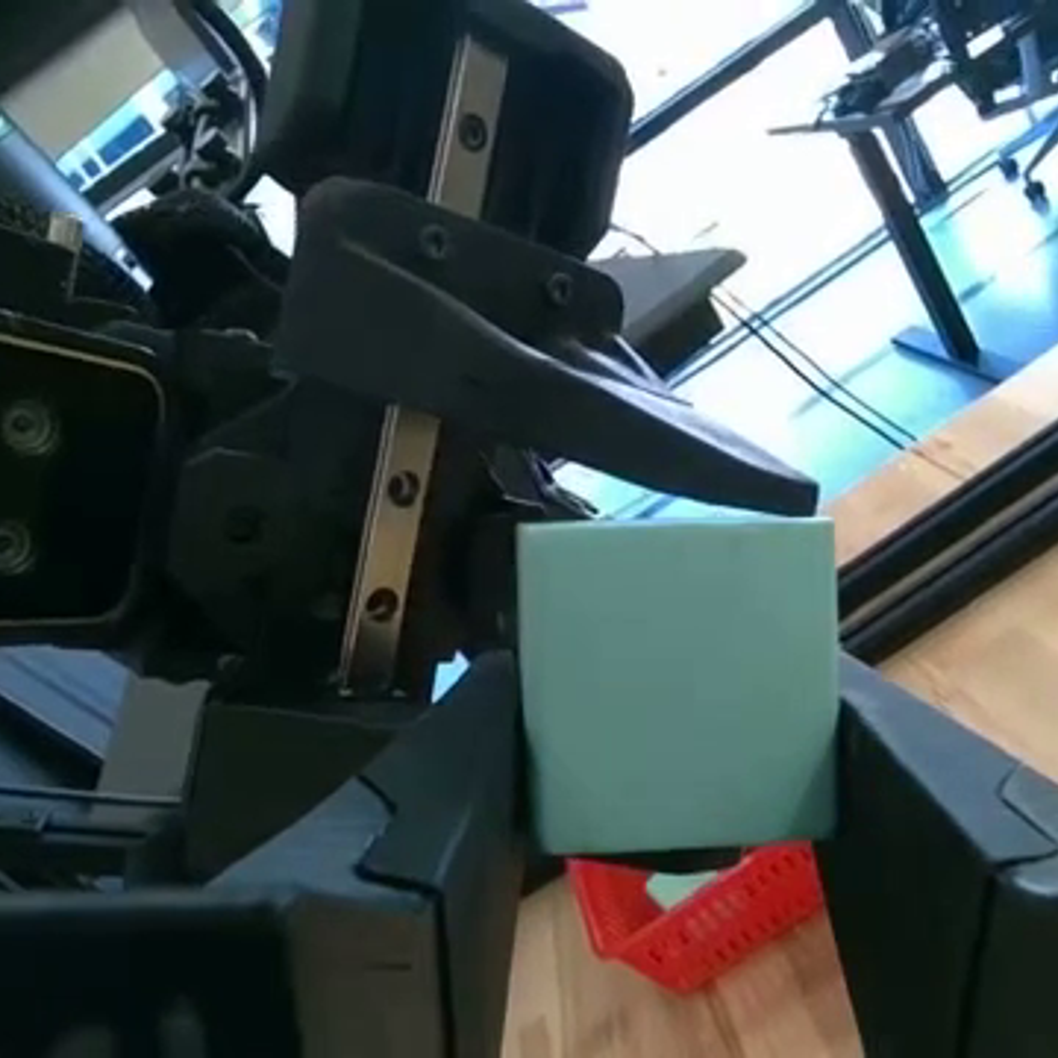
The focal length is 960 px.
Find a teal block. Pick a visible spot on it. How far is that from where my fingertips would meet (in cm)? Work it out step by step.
Where the fingertips would meet: at (665, 695), depth ~ 10.9 cm
Teal block: at (680, 612), depth ~ 9.0 cm
Ahead = object depth - fingertip depth = 9.0 - 10.9 = -1.9 cm
Right of the fingertips ~ 0.0 cm
Down from the fingertips ~ -1.1 cm
Straight-line distance = sqrt(ahead**2 + right**2 + down**2) = sqrt((-1.9)**2 + 0.0**2 + (-1.1)**2) = 2.2 cm
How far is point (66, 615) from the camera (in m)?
0.149
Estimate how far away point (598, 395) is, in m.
0.133
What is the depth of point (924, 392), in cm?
265.2
